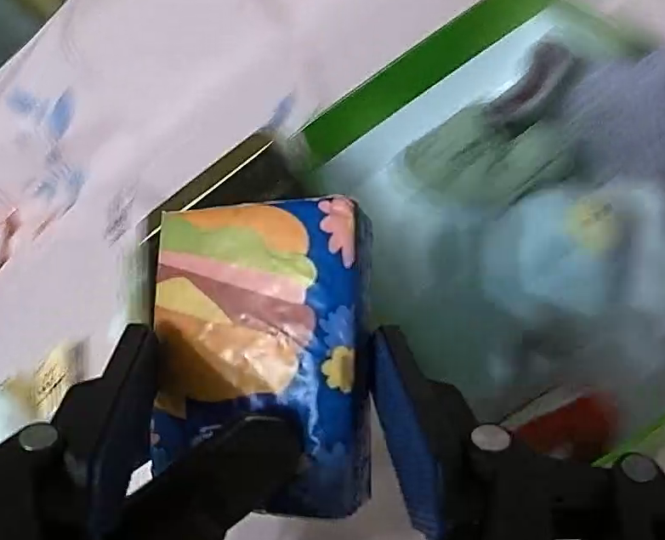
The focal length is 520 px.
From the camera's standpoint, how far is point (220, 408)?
0.112 m

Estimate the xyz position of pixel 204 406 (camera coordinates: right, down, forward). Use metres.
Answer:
(-0.028, 0.031, 0.113)

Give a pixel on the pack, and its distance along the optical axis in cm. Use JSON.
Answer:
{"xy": [264, 331], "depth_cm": 11.1}

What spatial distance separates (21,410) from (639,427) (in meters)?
0.472

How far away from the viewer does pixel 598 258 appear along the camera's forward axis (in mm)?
188

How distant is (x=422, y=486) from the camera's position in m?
0.081

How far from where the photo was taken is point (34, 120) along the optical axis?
2.061ft

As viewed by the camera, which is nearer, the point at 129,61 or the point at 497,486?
the point at 497,486

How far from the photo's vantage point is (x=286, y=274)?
0.112 meters

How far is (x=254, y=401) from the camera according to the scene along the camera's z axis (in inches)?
4.32

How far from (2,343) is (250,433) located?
0.626m

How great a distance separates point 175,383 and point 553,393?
0.570 ft

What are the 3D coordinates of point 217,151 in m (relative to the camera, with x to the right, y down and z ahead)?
(-0.119, -0.122, 0.524)

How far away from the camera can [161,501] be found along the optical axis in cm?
8.9

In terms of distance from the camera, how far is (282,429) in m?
0.100

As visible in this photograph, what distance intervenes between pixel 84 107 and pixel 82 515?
675 mm

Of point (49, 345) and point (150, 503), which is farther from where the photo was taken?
point (49, 345)

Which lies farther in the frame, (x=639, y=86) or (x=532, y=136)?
(x=532, y=136)
